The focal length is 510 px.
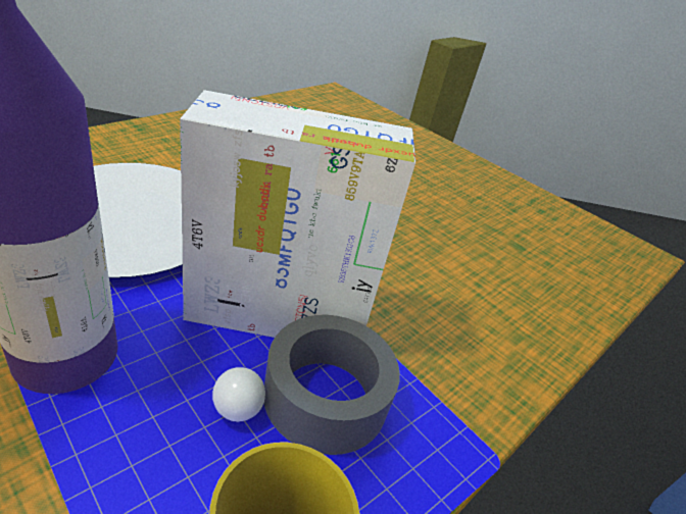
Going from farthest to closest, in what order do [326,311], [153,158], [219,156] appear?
[153,158] > [326,311] > [219,156]

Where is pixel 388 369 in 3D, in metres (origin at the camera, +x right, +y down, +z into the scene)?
(0.037, 0.095, 0.429)

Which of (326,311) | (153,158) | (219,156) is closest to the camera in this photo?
(219,156)

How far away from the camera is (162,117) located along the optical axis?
83.1 centimetres

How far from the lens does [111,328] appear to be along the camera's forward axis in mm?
419

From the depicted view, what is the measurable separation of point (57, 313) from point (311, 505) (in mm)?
222

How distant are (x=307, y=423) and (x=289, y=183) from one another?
18.6 cm

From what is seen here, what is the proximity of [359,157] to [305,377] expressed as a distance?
211 mm

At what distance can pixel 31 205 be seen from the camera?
0.976 feet

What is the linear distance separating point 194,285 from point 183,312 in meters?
0.053

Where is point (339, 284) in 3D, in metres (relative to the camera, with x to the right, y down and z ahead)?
(-0.004, 0.024, 0.448)

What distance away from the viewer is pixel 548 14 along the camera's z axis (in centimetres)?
237.8

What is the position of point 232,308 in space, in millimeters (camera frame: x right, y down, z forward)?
(-105, 49, 476)

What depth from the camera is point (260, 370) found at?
0.462 meters

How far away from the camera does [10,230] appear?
302mm

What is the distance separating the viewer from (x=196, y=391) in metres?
0.431

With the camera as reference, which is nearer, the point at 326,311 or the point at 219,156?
the point at 219,156

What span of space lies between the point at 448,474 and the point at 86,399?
30.2 cm

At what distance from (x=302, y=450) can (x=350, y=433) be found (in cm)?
11.0

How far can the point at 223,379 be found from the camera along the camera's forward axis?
15.77 inches

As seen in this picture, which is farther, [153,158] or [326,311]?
[153,158]

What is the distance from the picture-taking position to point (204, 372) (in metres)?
0.448
